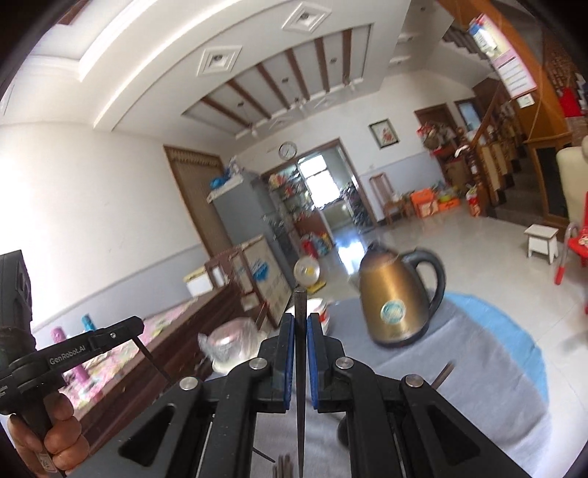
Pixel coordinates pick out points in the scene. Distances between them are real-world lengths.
pixel x=411, y=260 distance from pixel x=136, y=118: 2.78 meters.
pixel x=200, y=260 distance from pixel x=184, y=176: 1.21 meters.
pixel x=207, y=267 distance from pixel x=189, y=106: 1.98 meters.
farther from camera (pixel x=184, y=176 vs pixel x=207, y=267): Pixel x=184, y=176.
